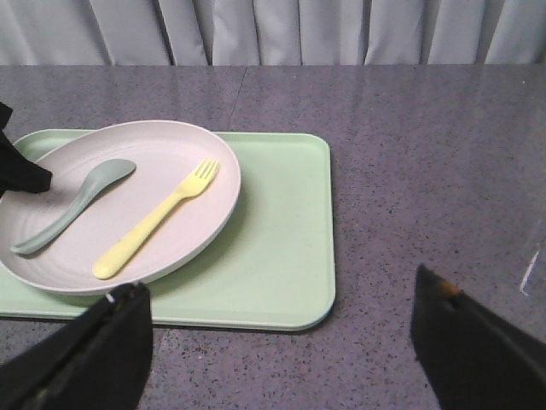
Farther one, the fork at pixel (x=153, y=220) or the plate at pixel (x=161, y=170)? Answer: Checking the fork at pixel (x=153, y=220) against the plate at pixel (x=161, y=170), the farther from the camera turns out to be the plate.
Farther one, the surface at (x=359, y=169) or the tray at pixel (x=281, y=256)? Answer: Checking the surface at (x=359, y=169) against the tray at pixel (x=281, y=256), the farther from the camera turns out to be the surface at (x=359, y=169).
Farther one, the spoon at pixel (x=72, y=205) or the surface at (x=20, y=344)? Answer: Checking the spoon at pixel (x=72, y=205) against the surface at (x=20, y=344), the farther from the camera turns out to be the spoon at pixel (x=72, y=205).
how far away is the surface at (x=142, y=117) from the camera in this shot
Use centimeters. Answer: The estimated depth of the surface at (x=142, y=117) from the camera is 58 cm.
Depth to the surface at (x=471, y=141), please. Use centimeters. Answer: The surface at (x=471, y=141) is at a depth of 50 cm.
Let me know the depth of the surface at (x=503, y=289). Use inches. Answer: Seen from the camera, the surface at (x=503, y=289) lies at a depth of 13 in.
